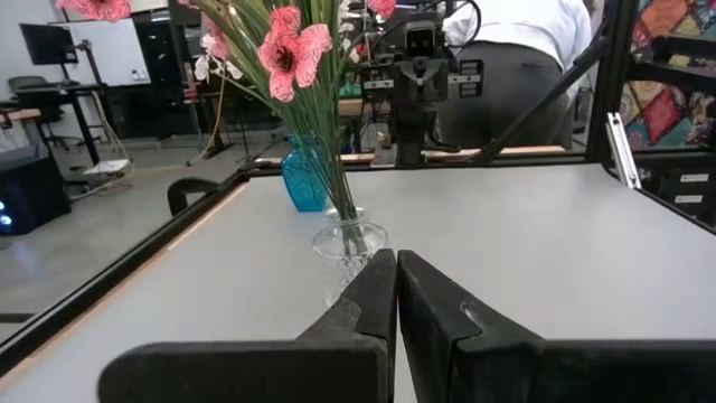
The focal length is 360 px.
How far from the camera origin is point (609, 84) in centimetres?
66.4

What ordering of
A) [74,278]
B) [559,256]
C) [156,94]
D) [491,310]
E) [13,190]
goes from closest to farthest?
[491,310], [559,256], [74,278], [13,190], [156,94]

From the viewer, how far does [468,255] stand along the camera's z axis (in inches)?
17.85

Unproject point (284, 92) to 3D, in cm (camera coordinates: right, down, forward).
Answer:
(-3.1, -4.6, 14.8)

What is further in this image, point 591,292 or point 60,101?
point 60,101

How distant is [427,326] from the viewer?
0.233 ft

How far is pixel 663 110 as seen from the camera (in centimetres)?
309.7

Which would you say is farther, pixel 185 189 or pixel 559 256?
pixel 185 189

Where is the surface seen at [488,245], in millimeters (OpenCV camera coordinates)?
(166, 52, 473)

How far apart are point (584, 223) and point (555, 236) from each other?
0.07 meters

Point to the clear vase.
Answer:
(349, 246)

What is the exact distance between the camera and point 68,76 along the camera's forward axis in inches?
152.24

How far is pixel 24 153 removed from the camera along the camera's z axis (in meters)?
2.97

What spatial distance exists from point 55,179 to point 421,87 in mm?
3792

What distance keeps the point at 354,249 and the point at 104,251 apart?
2.79 m

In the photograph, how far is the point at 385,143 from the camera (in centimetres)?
89.6

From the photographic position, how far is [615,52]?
643mm

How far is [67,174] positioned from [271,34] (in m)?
4.73
